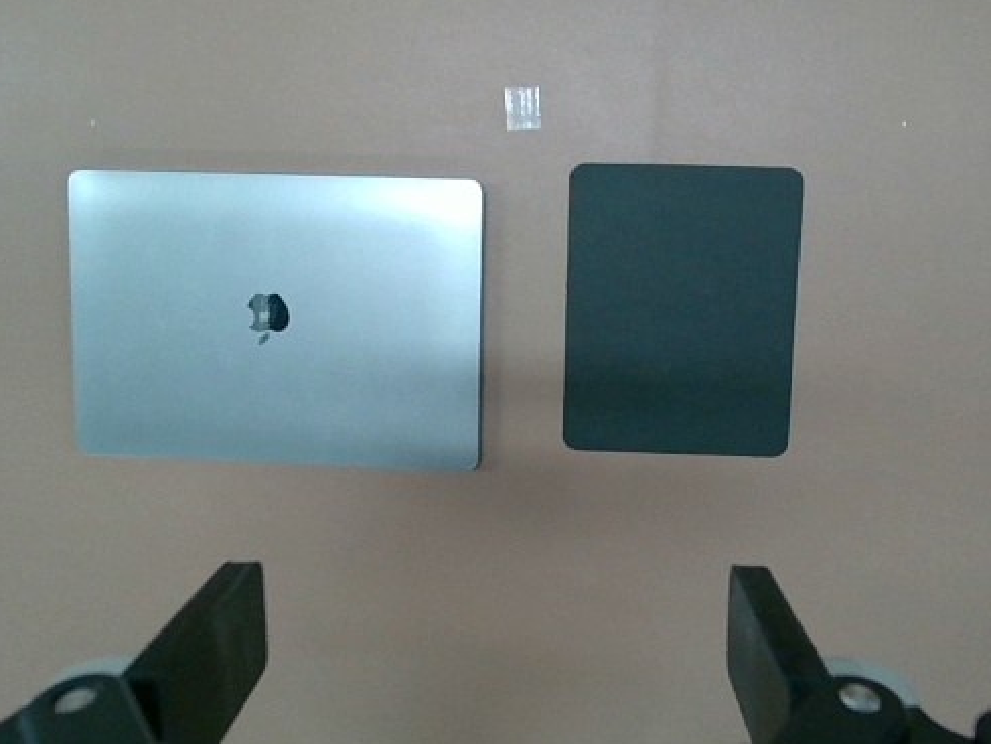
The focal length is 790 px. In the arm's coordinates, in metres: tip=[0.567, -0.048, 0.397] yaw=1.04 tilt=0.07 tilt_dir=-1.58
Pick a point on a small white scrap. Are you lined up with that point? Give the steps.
Small white scrap: pixel (521, 100)
Where the gripper would land: (568, 303)
Offset right in the picture ≈ -0.030 m
Offset up in the picture ≈ 0.144 m
Picture right, in the arm's axes = (cos(yaw), sin(yaw)) = (cos(1.04), sin(1.04)) = (0.506, 0.862)
Picture up, in the arm's axes = (-sin(yaw), cos(yaw)) = (-0.862, 0.506)
Move = offset right * picture right + offset up * picture up = -0.030 * (0.506, 0.862) + 0.144 * (-0.862, 0.506) = (-0.139, 0.047) m
Goal = tip + move = (0.567, -0.048) + (-0.139, 0.047) = (0.428, -0.001) m
Distance to move = sqrt((-0.139)^2 + 0.047^2) = 0.147 m
Lined up (within 0.02 m)? 0.147 >= 0.02, so no
